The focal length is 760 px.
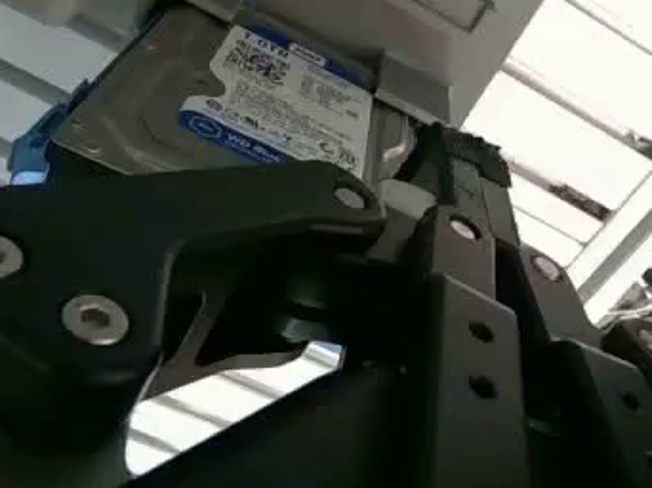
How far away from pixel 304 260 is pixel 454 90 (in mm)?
239

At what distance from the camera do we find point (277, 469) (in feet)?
0.238

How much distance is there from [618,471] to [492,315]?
1.01 inches

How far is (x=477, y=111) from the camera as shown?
339mm

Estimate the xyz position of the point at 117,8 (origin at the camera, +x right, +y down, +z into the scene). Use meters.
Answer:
(-0.087, -0.099, 0.323)

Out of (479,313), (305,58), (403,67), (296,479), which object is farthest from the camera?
(403,67)

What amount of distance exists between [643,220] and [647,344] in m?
0.279

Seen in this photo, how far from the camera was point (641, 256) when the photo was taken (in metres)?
0.373

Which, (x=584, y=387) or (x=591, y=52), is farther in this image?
(x=591, y=52)

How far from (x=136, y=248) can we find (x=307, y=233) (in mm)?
25

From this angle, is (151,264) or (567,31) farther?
(567,31)

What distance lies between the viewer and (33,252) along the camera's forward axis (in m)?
0.080

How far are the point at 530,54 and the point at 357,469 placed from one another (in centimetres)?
28.0

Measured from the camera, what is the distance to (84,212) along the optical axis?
88 millimetres

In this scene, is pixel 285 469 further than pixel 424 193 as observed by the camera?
No

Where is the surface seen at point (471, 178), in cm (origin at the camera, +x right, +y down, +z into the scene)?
(2.9, -1.3, 14.9)

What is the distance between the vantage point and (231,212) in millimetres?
99

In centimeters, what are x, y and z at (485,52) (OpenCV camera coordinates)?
(6.8, -8.2, 31.5)

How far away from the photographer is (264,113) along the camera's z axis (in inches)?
9.72

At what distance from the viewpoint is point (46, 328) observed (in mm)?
72

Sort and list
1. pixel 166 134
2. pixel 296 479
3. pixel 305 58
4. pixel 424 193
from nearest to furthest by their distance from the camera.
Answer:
pixel 296 479, pixel 424 193, pixel 166 134, pixel 305 58

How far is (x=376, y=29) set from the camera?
0.313 meters

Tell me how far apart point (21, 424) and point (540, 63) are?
295mm
